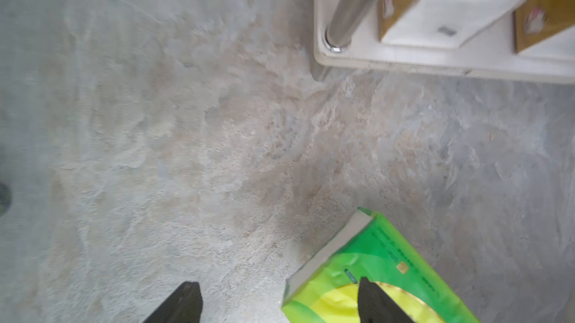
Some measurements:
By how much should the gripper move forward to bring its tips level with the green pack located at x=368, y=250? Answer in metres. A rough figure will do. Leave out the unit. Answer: 0.05
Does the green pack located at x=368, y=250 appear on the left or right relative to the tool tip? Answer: right
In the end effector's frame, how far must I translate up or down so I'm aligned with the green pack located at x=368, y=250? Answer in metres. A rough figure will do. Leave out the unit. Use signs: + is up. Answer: -0.03
